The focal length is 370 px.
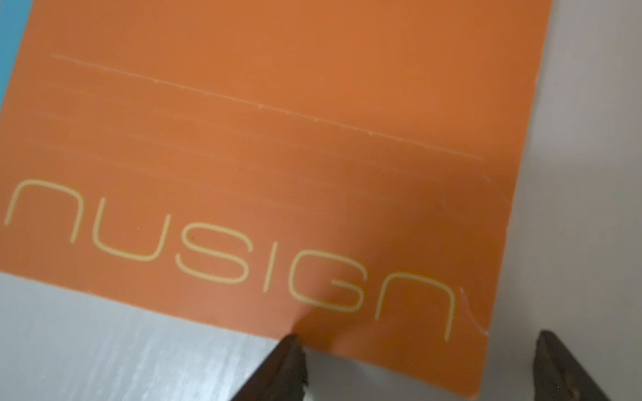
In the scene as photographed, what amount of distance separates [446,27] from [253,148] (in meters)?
0.06

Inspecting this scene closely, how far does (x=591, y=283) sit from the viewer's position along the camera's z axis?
9.3 cm

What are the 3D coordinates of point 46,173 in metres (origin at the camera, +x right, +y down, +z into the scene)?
(-0.071, -0.008, 0.117)

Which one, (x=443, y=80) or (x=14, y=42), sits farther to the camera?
(x=14, y=42)

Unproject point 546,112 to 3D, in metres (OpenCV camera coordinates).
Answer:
(0.064, -0.023, 0.093)

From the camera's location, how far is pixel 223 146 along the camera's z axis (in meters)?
0.11

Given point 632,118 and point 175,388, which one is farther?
point 175,388

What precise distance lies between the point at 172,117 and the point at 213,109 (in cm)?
1.1

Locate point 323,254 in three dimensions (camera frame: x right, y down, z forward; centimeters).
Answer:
(0.2, 1.3, 10.6)

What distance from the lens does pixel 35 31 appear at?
118mm

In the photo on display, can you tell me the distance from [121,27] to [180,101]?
26mm

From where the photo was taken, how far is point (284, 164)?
0.10 metres

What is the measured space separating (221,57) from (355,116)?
3.9cm

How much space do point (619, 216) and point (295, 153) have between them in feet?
0.30

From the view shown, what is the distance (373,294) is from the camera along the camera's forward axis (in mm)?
105

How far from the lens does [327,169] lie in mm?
103

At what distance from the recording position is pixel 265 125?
0.344ft

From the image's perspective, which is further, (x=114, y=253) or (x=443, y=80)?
(x=114, y=253)

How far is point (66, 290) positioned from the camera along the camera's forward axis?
122mm

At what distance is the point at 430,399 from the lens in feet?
0.34

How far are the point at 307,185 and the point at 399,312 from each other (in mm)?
41
